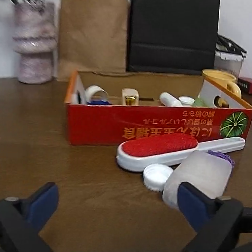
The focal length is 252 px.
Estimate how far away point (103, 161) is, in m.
0.371
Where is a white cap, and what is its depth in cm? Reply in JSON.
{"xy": [156, 174], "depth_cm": 31.9}
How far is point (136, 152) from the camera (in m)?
0.344
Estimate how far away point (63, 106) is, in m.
0.564
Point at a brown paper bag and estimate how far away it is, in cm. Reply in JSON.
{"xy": [90, 34], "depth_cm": 71.4}
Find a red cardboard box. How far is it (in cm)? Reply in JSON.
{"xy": [152, 125], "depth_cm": 40.4}
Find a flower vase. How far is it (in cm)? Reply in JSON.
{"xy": [33, 47], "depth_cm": 66.3}
